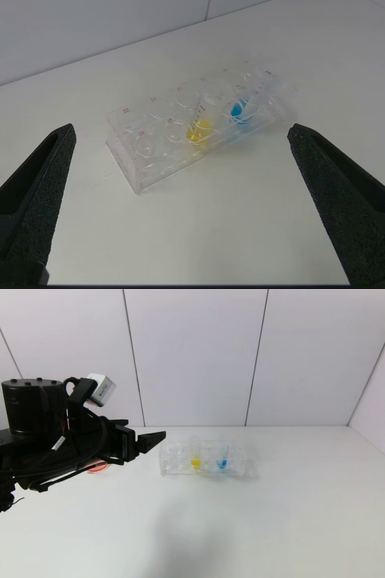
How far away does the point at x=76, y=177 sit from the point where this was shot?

Depth: 32.8 cm.

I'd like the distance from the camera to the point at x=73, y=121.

I'd say 37.0 cm.

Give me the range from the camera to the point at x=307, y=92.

Around 48.1 cm.

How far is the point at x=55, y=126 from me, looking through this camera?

I'd estimate 36.0 cm.

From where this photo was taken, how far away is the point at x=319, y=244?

Somewhere near 33.7 cm.

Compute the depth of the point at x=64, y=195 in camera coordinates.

Around 31.2 cm.

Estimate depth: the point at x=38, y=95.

It's 38.4 cm away.

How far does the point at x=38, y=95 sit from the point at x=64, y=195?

approx 17.4 cm

